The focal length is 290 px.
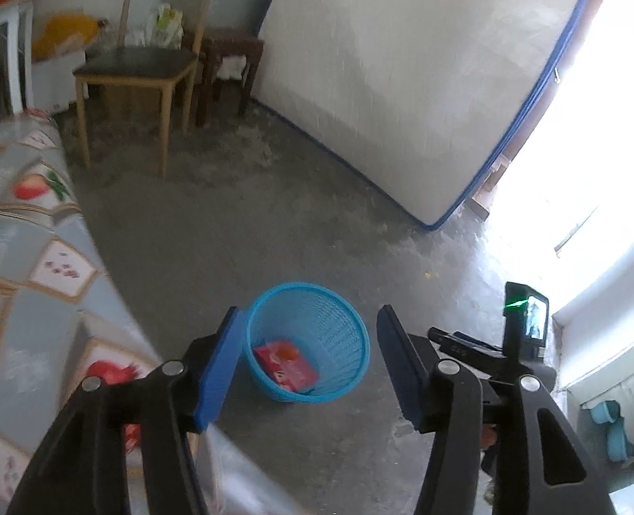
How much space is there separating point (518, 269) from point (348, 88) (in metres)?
1.37

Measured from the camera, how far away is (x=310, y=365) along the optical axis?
702 millimetres

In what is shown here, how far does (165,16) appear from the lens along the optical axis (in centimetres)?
109.2

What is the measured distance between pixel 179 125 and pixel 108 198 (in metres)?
0.57

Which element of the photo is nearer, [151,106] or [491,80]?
[491,80]

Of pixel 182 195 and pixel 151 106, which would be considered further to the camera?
pixel 151 106

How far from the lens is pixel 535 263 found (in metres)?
1.57

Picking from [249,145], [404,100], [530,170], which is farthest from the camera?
[530,170]

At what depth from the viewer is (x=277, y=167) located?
1.20m

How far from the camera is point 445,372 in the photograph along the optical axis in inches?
2.96

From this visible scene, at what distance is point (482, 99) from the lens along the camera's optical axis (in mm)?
890

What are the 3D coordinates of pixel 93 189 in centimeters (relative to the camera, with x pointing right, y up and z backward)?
(-80.1, 23.1, -79.8)

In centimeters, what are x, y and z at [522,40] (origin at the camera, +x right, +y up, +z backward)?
(80.2, 81.5, -66.3)

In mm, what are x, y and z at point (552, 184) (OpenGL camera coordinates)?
(2003, 583, -1815)

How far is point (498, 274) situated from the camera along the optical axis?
50.91 inches

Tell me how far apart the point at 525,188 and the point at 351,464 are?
8.073 ft

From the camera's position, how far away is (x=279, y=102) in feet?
4.75

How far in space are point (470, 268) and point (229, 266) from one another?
41.27 inches

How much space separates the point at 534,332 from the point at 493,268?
127.3 cm

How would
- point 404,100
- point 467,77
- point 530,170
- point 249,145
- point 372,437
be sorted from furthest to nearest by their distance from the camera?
point 530,170
point 249,145
point 404,100
point 467,77
point 372,437

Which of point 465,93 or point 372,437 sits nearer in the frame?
point 372,437

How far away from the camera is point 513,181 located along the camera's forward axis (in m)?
1.99

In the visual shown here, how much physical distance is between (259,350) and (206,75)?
111.9cm
